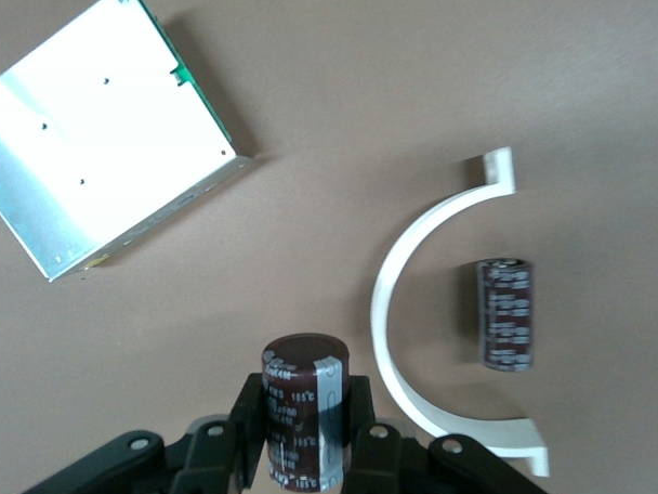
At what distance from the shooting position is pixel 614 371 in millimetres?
262

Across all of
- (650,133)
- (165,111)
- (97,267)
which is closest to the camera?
(165,111)

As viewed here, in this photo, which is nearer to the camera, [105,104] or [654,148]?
[105,104]

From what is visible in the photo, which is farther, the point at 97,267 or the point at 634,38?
the point at 97,267

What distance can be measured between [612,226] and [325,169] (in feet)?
0.58

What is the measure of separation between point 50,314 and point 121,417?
0.09 m

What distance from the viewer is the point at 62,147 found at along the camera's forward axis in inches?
8.71

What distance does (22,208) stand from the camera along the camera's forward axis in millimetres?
227

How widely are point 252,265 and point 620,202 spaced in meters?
0.23

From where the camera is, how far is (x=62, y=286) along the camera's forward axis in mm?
275

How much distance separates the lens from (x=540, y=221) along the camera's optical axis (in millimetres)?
250

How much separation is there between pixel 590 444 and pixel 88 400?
0.34m

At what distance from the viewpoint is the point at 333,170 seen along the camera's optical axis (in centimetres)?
25.3

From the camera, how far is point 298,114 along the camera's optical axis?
24.9cm

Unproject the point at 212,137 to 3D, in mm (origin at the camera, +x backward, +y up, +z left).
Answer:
(-216, 56, 59)

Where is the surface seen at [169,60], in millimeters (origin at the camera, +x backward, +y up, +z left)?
(-210, 93, 80)

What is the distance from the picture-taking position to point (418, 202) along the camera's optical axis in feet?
0.83

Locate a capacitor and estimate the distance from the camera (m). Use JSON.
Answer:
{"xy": [300, 427], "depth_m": 0.130}
